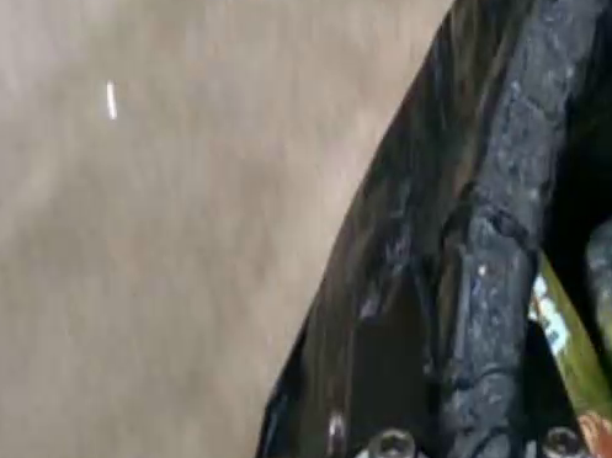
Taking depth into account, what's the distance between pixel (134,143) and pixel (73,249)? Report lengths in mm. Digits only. 76
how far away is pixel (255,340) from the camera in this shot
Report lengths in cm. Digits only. 41.7
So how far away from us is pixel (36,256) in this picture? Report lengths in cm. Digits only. 40.3
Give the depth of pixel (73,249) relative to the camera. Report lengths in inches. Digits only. 16.2
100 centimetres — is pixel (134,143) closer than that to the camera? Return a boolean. true
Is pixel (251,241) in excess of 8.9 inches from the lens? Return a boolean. true
